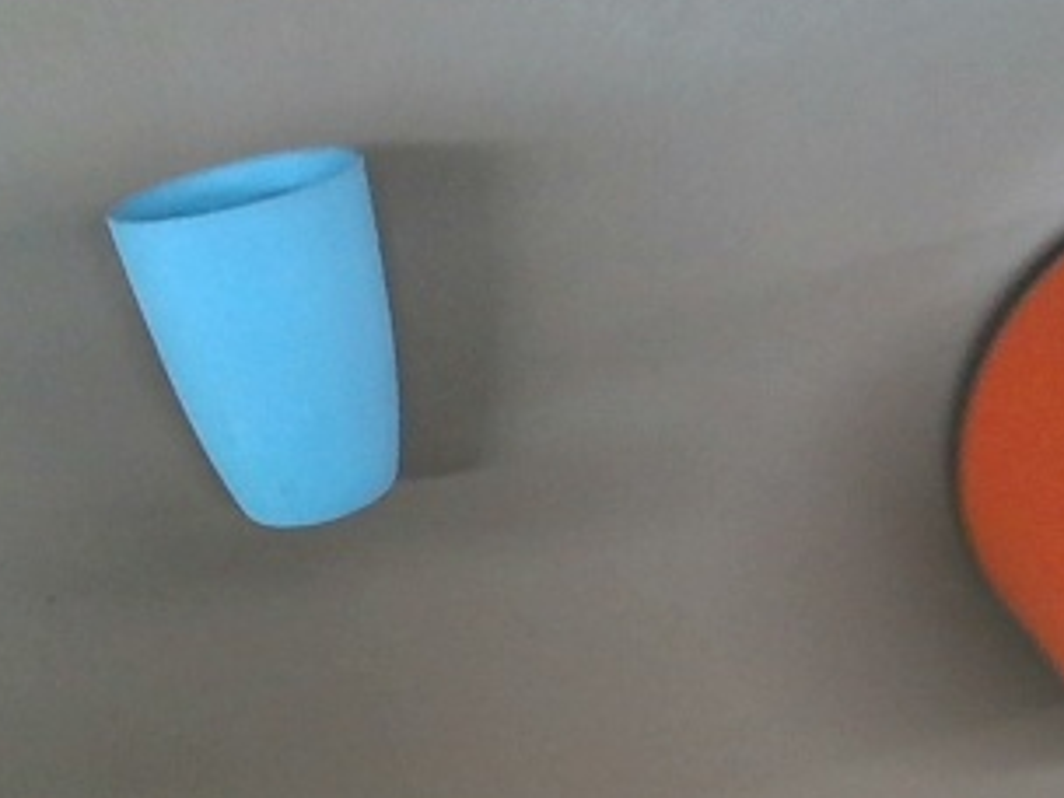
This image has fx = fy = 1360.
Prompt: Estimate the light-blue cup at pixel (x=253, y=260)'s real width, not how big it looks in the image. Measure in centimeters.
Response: Approximately 7.1 cm.

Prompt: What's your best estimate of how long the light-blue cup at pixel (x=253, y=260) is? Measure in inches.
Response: Approximately 4.8 in.

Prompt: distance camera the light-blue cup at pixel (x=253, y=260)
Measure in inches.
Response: Approximately 15.5 in.

